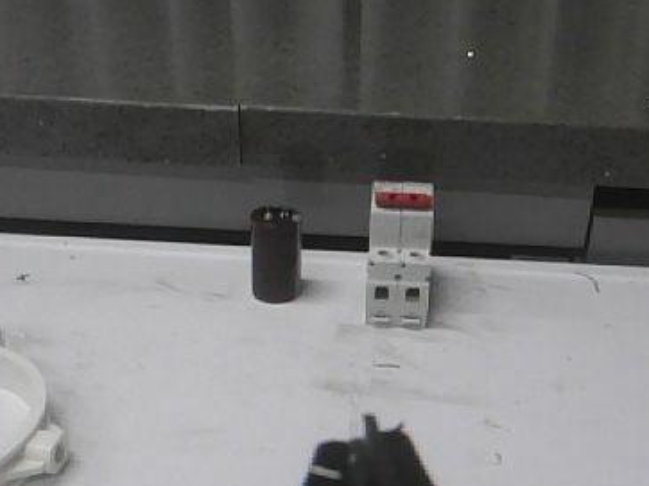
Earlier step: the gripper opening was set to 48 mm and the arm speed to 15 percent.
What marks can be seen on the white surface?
It has a few small dark scratches and some faint grey smudges.
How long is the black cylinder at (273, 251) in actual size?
57 mm
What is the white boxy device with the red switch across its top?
A circuit breaker
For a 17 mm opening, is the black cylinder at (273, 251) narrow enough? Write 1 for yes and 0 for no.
0
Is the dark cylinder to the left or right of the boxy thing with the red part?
Left
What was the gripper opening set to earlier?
The gripper opening was set to 48 mm.
